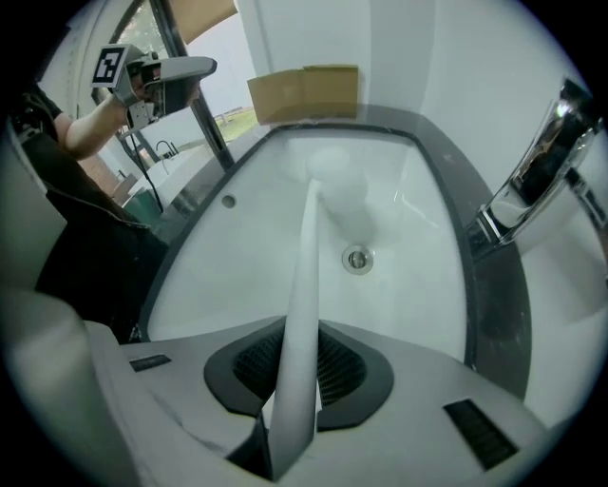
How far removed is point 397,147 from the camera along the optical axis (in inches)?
9.79

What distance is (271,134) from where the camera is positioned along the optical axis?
0.968 feet

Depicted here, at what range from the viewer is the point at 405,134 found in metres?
0.236

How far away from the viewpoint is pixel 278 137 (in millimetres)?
302

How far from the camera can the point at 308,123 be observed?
28.7cm
